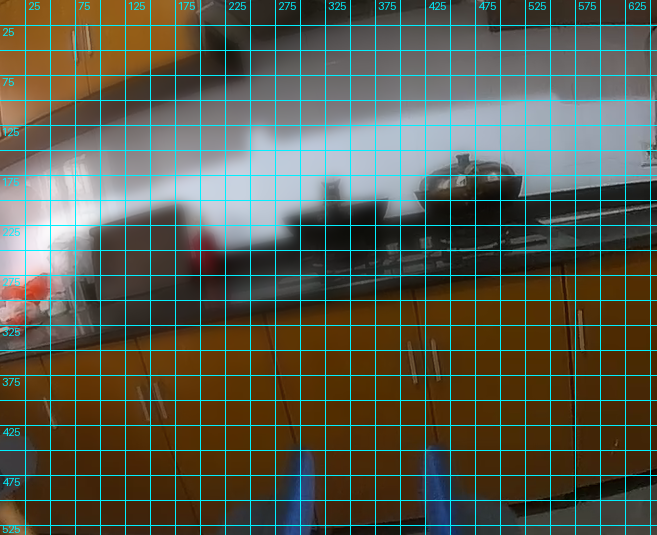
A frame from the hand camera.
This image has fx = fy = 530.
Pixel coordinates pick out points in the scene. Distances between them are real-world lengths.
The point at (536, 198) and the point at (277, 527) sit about 1.8 m from each other.
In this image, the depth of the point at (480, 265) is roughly 1.3 m.
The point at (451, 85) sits 1.7 m from the camera.
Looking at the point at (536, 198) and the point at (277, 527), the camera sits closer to the point at (277, 527).
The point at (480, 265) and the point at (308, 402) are 0.6 m apart.
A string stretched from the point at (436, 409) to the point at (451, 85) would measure 1.1 m.
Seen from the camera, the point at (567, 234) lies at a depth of 1.4 m.
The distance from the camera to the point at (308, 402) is 1.4 m.
